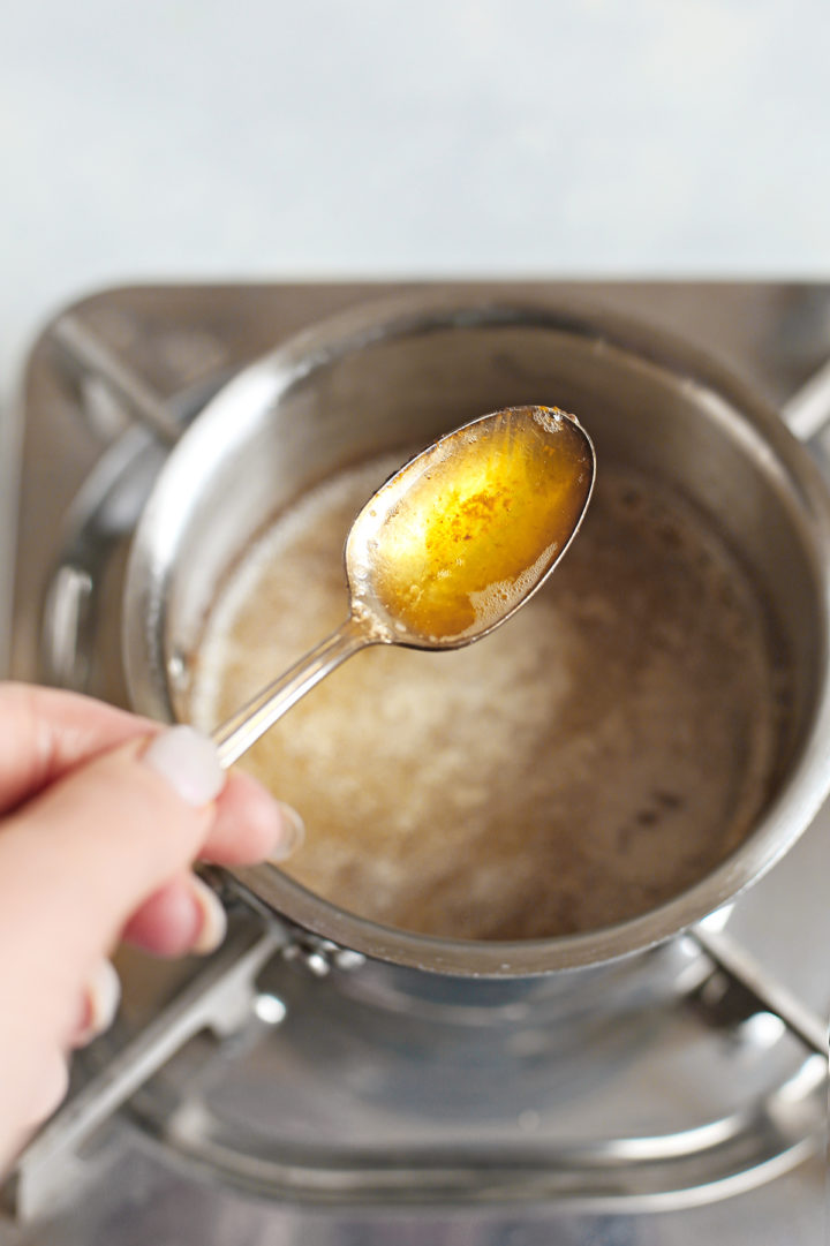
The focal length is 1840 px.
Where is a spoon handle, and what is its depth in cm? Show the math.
Pixel: (288, 691)
Edge pixels: (219, 750), (364, 625)
Size in pixels = √((364 - 219)² + (750 - 625)²) = 191 px
True size ≈ 3.2 cm
Distance from the camera = focal length × true size / size in pixels = 1840 × 3.2 / 191 = 30.8 cm
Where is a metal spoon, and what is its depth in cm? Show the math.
Pixel: (445, 549)
Edge pixels: (220, 754), (580, 425)
Size in pixels = √((580 - 220)² + (754 - 425)²) = 488 px
True size ≈ 8.7 cm
Distance from the camera = focal length × true size / size in pixels = 1840 × 8.7 / 488 = 32.8 cm
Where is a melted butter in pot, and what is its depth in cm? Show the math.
Pixel: (515, 722)
Edge pixels: (205, 726), (779, 717)
Size in pixels = √((779 - 205)² + (726 - 717)²) = 574 px
True size ≈ 11.5 cm
Distance from the camera = focal length × true size / size in pixels = 1840 × 11.5 / 574 = 36.9 cm
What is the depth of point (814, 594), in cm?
33.7
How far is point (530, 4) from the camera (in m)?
0.465
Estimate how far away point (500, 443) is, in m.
0.327
